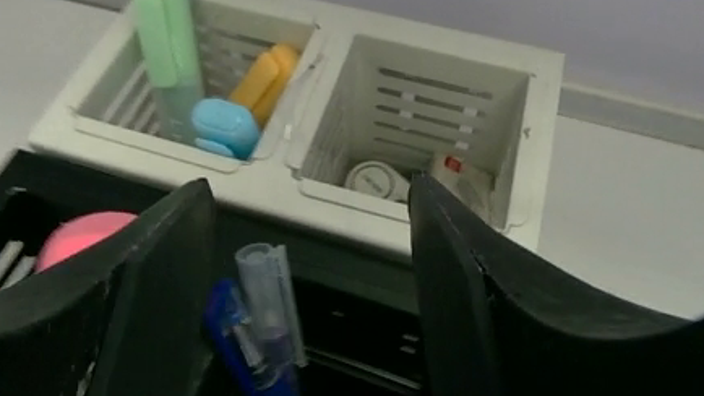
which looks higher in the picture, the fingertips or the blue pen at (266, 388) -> In the picture, the fingertips appear higher than the blue pen at (266, 388).
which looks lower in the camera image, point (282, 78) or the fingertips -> In the camera image, the fingertips appear lower than point (282, 78).
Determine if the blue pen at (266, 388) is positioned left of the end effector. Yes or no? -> yes
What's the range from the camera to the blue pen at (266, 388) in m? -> Its depth is about 0.19m.
